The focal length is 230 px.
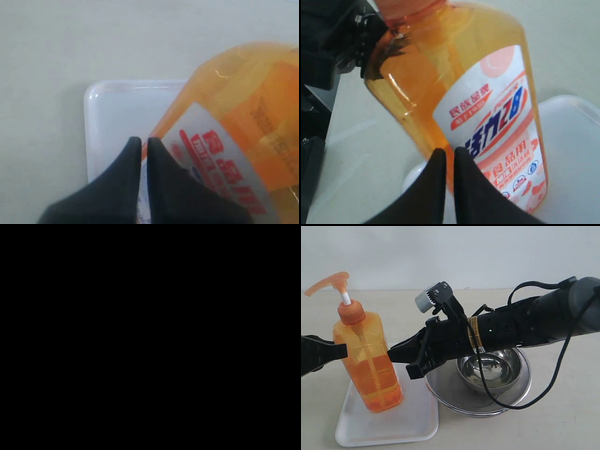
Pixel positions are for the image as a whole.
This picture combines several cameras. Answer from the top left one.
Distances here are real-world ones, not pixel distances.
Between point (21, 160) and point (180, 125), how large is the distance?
0.656ft

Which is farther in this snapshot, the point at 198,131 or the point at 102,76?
the point at 102,76

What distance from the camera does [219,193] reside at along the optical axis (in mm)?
101

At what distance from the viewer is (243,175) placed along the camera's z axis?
86 millimetres

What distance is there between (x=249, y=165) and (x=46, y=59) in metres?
0.30

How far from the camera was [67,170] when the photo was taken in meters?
0.25

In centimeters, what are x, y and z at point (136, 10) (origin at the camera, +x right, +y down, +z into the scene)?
(-2.3, -16.8, 42.6)

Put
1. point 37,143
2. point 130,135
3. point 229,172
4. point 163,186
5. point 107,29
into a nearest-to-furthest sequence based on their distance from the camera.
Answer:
point 163,186
point 229,172
point 37,143
point 130,135
point 107,29

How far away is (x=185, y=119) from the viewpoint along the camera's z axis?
0.365 feet

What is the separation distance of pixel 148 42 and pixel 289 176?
34.0 cm

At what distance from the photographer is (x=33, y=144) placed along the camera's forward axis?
0.25 metres

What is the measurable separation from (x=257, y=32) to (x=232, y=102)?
0.47 m

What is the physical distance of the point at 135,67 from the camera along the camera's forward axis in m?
0.35

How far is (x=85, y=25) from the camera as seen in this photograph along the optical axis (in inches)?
14.62

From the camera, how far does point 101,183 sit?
72 mm

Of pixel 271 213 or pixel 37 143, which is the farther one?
pixel 37 143

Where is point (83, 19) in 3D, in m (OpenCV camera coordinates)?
(-0.106, -0.133, 0.377)
